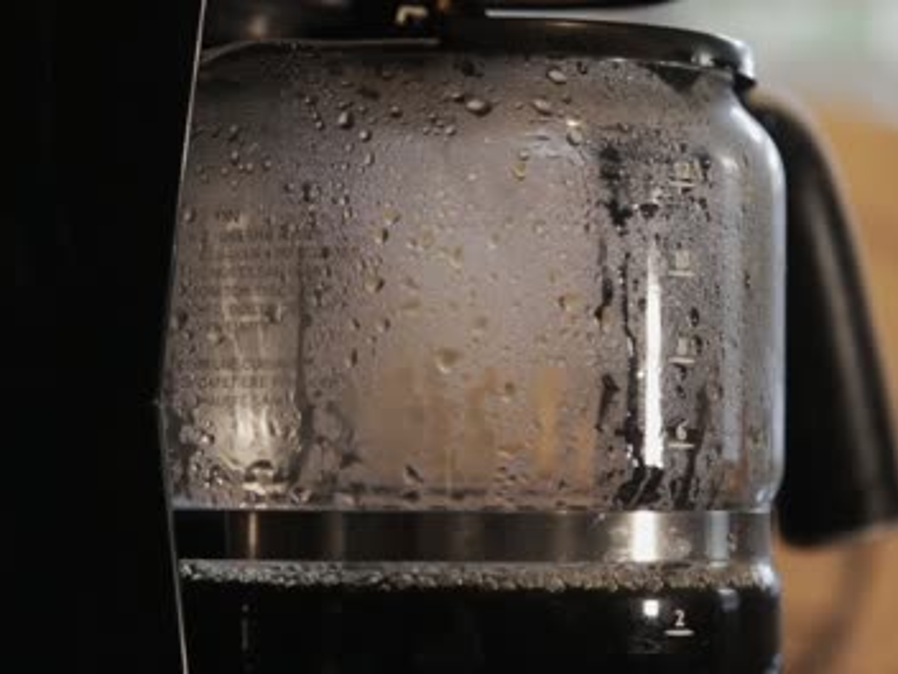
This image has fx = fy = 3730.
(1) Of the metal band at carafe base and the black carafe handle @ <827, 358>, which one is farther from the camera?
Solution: The black carafe handle.
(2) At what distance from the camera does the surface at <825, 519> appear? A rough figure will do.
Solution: 866 millimetres.
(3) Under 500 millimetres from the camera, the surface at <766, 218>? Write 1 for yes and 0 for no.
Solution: 0
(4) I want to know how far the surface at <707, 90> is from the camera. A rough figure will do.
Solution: 783 millimetres.
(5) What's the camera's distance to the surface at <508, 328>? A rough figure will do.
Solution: 753 millimetres.
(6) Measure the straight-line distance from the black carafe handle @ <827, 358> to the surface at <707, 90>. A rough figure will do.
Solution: 108 millimetres.
